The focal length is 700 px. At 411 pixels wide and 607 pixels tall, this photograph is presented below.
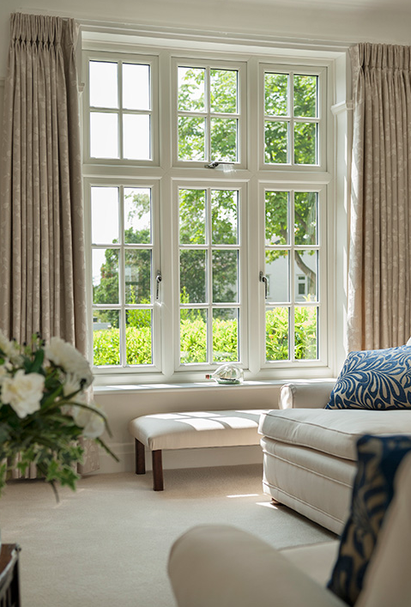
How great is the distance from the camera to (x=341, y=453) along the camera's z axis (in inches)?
123

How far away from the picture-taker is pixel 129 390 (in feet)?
15.0

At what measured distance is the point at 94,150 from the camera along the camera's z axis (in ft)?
15.6

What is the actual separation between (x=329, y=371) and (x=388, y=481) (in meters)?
4.12

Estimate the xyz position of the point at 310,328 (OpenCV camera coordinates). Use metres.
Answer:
(0.78, 0.19, 5.18)

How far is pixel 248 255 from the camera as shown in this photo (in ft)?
16.5

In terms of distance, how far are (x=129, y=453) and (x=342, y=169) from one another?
2.52 m

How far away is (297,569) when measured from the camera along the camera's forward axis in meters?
1.37

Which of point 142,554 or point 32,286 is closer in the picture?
point 142,554

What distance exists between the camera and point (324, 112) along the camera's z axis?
204 inches

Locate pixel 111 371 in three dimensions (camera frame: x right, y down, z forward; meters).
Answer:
(-0.64, 0.47, 4.78)

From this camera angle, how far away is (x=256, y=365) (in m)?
5.03

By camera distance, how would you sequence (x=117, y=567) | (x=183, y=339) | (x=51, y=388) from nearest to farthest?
(x=51, y=388)
(x=117, y=567)
(x=183, y=339)

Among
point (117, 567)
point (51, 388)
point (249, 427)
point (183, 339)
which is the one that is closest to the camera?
point (51, 388)

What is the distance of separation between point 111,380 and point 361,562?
368 cm

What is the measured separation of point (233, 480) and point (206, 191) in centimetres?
202

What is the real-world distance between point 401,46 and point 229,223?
1.75 m

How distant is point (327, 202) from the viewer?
204 inches

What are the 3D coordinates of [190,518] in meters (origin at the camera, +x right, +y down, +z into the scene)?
(-0.07, 1.10, 3.55)

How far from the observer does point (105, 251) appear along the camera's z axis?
15.7 feet

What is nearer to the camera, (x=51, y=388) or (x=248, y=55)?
(x=51, y=388)

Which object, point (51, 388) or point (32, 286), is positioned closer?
point (51, 388)

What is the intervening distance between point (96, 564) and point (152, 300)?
2237mm
